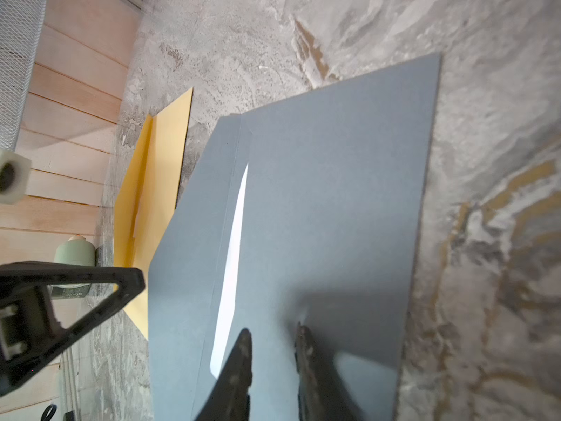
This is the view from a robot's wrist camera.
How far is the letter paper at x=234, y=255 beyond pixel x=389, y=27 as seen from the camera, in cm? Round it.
4 centimetres
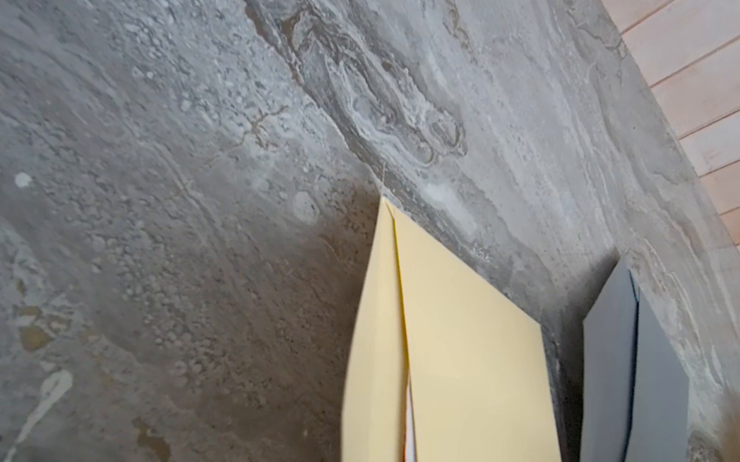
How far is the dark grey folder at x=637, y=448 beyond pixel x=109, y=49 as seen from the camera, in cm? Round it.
14 centimetres
